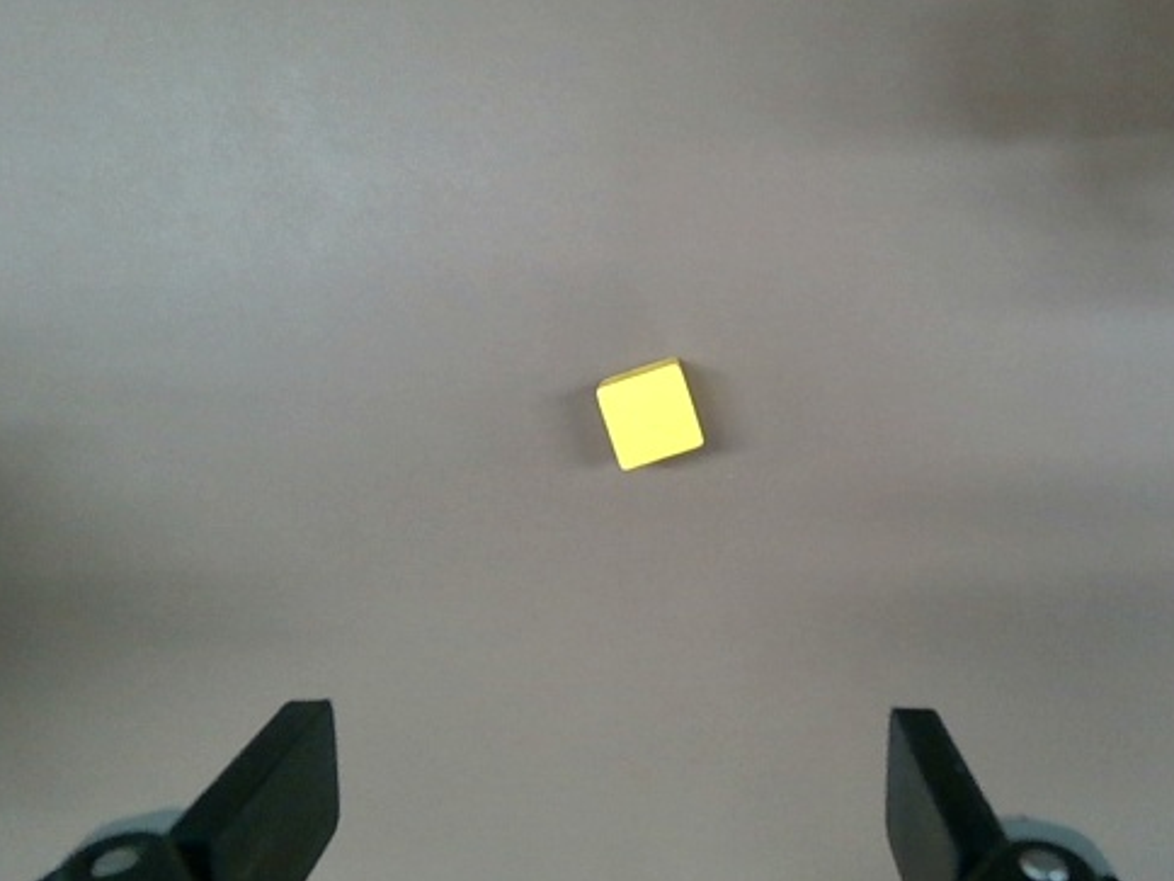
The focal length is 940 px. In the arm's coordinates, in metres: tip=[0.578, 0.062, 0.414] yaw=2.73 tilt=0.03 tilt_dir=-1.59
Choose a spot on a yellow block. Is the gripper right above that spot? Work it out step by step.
Yellow block: pixel (646, 404)
Where the gripper would land: (666, 441)
Offset right in the picture ≈ -0.011 m
Offset up in the picture ≈ 0.021 m
Picture right, in the arm's axes = (cos(yaw), sin(yaw)) = (cos(2.73), sin(2.73)) = (-0.916, 0.400)
Picture up, in the arm's axes = (-sin(yaw), cos(yaw)) = (-0.400, -0.916)
Move = offset right × picture right + offset up × picture up = -0.011 × (-0.916, 0.400) + 0.021 × (-0.400, -0.916) = (0.002, -0.024) m
Target = tip + move = (0.578, 0.062) + (0.002, -0.024) = (0.580, 0.038) m
Length of the move = √(0.002² + (-0.024)²) = 0.024 m
Lined up (within 0.02 m)? 0.024 ≥ 0.02, so no
